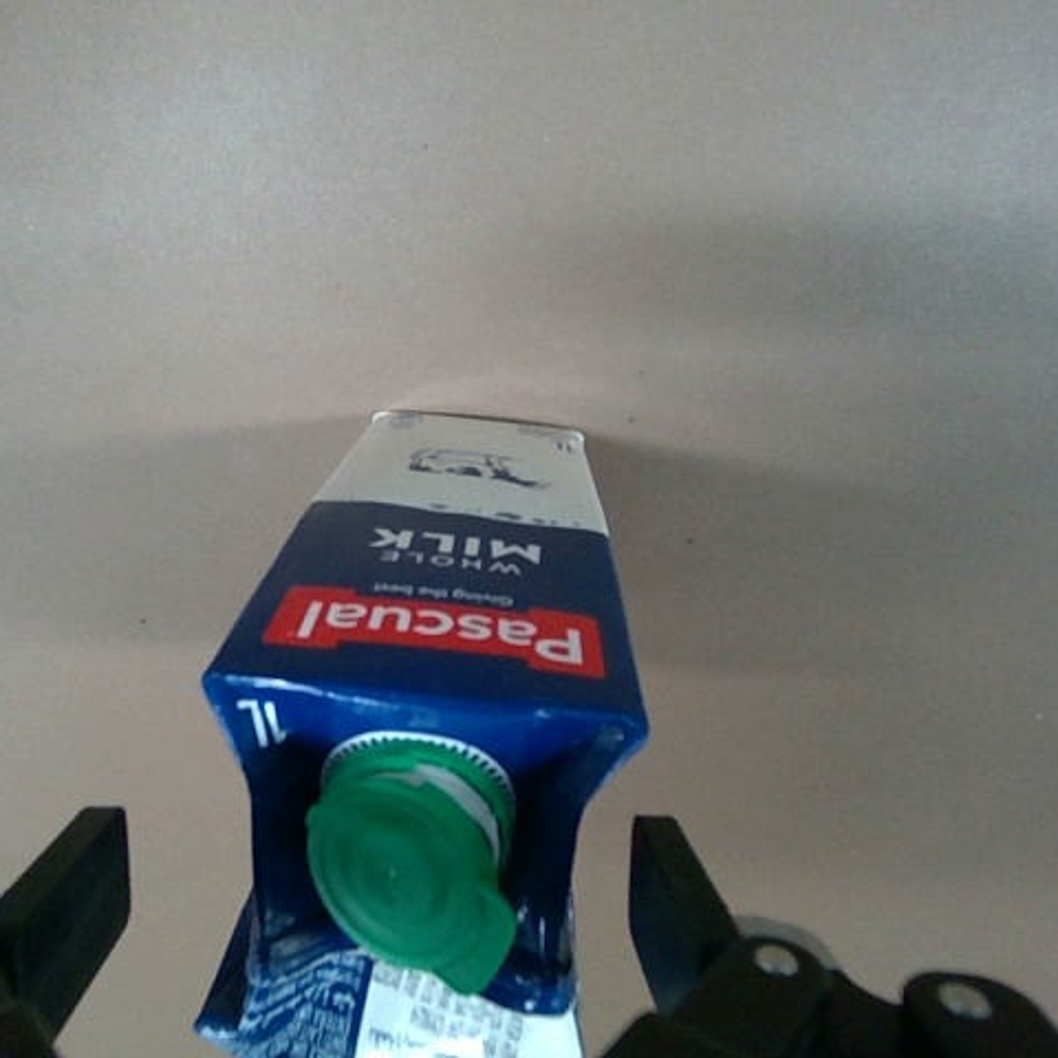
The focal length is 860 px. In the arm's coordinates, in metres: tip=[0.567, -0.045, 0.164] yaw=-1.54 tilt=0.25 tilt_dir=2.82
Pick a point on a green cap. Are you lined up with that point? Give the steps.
Green cap: pixel (402, 871)
Where the gripper would land: (380, 861)
Gap right in the image ≈ 0.010 m
Gap up in the image ≈ 0.028 m
Image right, in the arm's axes = (cos(yaw), sin(yaw)) = (cos(-1.54), sin(-1.54)) = (0.031, -1.000)
Image up, in the arm's axes = (-sin(yaw), cos(yaw)) = (1.000, 0.031)
Move = gap right × image right + gap up × image up = 0.010 × (0.031, -1.000) + 0.028 × (1.000, 0.031) = (0.028, -0.009) m
Target = tip + move = (0.567, -0.045) + (0.028, -0.009) = (0.595, -0.054) m
Distance to move = √(0.028² + (-0.009)²) = 0.029 m
Lined up (within 0.02 m)? 0.029 ≥ 0.02, so no
